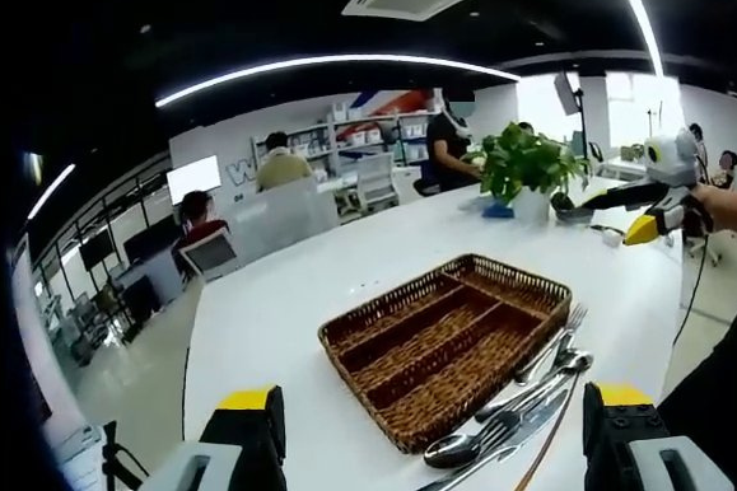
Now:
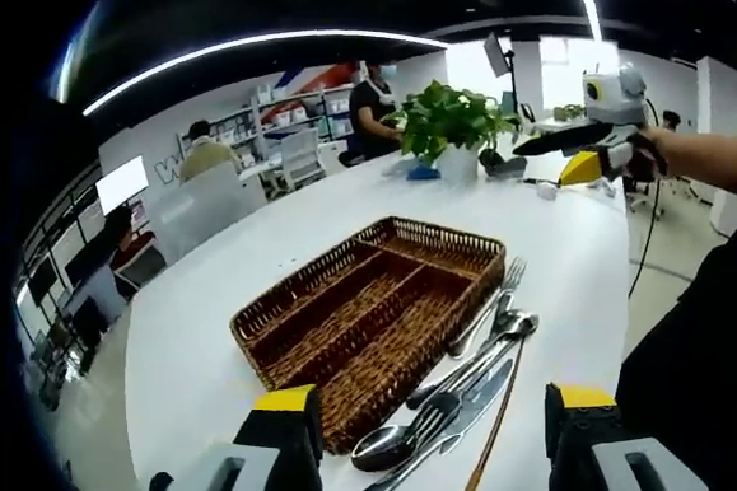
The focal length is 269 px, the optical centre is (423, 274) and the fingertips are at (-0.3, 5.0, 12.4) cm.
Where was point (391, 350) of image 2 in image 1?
[467, 372]
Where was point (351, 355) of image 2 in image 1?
[432, 373]
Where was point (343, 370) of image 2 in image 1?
[422, 384]
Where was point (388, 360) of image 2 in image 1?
[464, 380]
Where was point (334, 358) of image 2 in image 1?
[417, 373]
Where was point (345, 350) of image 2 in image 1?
[427, 368]
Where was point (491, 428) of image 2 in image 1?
[543, 444]
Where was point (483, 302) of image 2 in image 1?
[548, 339]
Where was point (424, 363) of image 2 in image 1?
[495, 385]
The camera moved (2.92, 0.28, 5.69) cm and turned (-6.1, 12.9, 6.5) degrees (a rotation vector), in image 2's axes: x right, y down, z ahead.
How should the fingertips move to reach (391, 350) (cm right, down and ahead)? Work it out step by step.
In image 1: (467, 372)
Lens distortion: too large to triangulate
Depth ≈ 30.8 cm
Right of the camera ≈ -3.8 cm
Down from the camera ≈ 9.0 cm
From the fingertips = (right, down, depth) − fingertips = (-3.8, 9.0, 30.8) − (-0.3, 5.0, 12.4) = (-3.5, 4.0, 18.4) cm
Would the fingertips close on that exact spot? no
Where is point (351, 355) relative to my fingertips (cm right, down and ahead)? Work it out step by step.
In image 1: (432, 373)
Lens distortion: too large to triangulate
Depth ≈ 30.0 cm
Right of the camera ≈ -8.4 cm
Down from the camera ≈ 9.6 cm
From the fingertips = (right, down, depth) − fingertips = (-8.4, 9.6, 30.0) − (-0.3, 5.0, 12.4) = (-8.1, 4.6, 17.6) cm
Would the fingertips close on that exact spot? no
